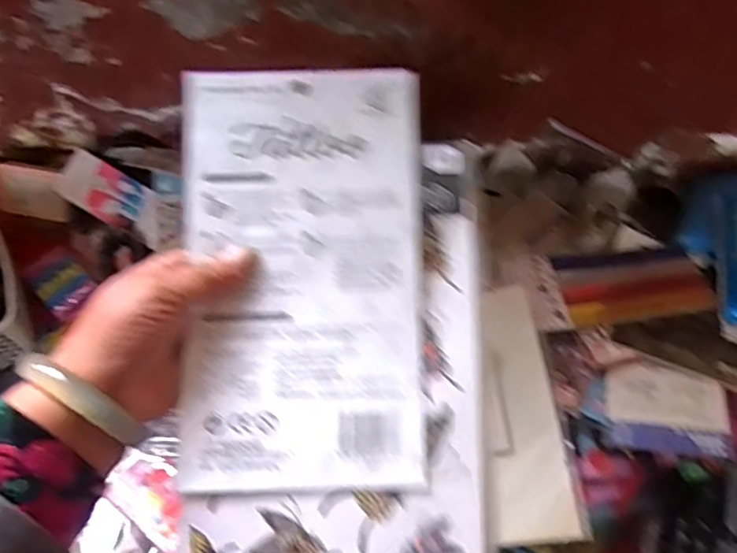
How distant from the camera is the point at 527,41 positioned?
744mm

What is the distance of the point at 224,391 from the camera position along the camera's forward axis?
1.096 ft

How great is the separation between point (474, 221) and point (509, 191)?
0.549m

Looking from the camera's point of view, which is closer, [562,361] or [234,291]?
[234,291]

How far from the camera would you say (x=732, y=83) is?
0.811 m

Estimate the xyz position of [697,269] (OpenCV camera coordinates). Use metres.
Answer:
(0.418, -0.010, 0.767)

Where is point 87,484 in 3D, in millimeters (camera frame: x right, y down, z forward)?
(-141, 105, 303)

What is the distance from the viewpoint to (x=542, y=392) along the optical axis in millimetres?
661

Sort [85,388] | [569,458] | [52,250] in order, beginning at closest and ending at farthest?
[85,388] < [569,458] < [52,250]

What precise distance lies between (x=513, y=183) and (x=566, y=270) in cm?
19.2

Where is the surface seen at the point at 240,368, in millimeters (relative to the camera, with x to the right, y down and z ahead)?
(-72, 51, 338)

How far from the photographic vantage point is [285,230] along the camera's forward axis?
347 millimetres

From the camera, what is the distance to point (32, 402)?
0.974 feet

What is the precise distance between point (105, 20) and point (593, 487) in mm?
820

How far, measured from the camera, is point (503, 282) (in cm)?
71.5

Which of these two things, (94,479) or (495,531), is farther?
(495,531)

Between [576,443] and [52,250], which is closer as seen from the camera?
[576,443]

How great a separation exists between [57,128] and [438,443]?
885mm

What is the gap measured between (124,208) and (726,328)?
83.8cm

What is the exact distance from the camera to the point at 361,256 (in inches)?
13.58

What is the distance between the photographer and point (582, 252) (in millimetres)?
773

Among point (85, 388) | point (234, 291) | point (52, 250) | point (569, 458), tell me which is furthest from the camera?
point (52, 250)

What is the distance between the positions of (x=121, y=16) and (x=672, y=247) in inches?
30.23
